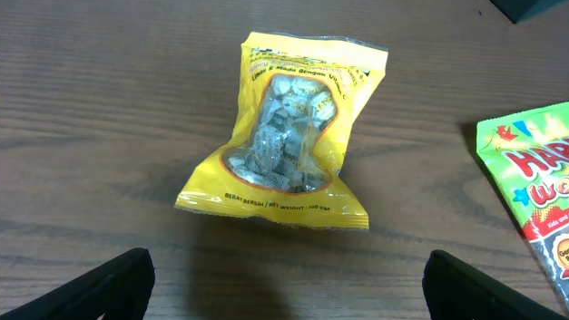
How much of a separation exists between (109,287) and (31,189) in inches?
6.80

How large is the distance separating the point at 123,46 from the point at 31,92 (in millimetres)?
75

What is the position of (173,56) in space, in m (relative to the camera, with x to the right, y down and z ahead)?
(-0.091, -0.085, 0.241)

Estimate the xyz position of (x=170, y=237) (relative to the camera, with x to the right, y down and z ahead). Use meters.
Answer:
(-0.075, 0.050, 0.192)

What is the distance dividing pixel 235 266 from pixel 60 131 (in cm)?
16.0

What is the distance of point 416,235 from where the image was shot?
204 millimetres

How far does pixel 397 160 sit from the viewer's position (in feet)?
0.730

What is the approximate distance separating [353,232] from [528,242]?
0.419 ft

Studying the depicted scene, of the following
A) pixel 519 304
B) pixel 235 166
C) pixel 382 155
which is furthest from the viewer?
pixel 382 155

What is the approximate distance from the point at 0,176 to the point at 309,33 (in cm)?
25.4

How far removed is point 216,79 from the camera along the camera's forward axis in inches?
9.31

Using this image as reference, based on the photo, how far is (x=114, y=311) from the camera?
81 millimetres

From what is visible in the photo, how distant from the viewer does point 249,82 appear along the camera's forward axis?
0.673 ft

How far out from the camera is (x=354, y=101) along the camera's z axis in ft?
0.663

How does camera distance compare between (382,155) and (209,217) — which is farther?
(382,155)

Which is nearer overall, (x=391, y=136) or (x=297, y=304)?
(x=297, y=304)

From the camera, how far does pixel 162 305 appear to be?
178mm

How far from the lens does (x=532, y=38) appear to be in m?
0.278

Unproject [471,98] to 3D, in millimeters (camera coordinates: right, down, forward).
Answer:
(159, -53, 248)

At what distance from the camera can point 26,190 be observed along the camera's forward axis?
19.6 cm

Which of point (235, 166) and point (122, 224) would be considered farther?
point (122, 224)

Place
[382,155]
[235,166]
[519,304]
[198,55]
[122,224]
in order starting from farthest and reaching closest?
1. [198,55]
2. [382,155]
3. [122,224]
4. [235,166]
5. [519,304]

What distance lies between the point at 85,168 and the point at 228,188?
0.112 meters
